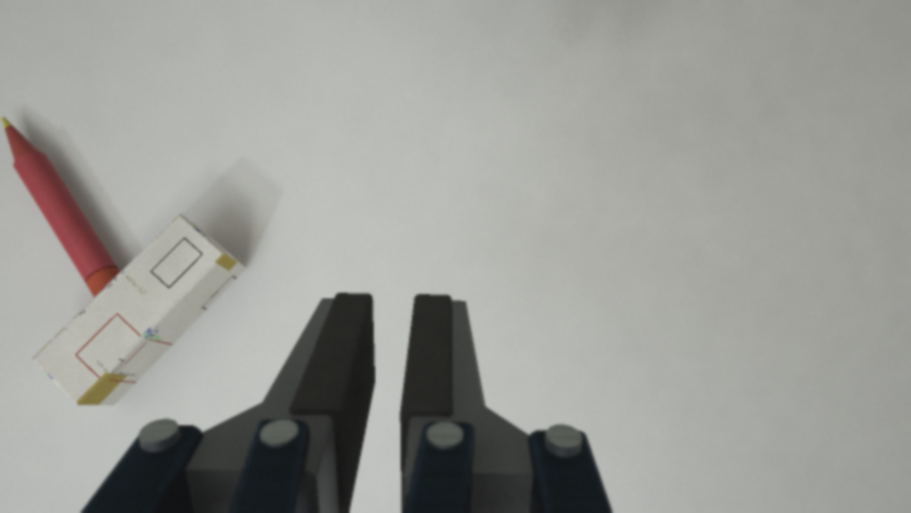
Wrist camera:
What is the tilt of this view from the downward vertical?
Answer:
14°
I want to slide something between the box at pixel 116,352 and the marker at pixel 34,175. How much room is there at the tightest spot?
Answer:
0.4 cm
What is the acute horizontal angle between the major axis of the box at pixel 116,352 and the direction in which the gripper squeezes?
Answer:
50°
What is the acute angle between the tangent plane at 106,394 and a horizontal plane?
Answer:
90°
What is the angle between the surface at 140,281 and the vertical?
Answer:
90°
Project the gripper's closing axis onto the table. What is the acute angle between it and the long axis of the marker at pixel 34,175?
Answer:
52°
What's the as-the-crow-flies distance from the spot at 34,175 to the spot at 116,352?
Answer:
8.3 cm
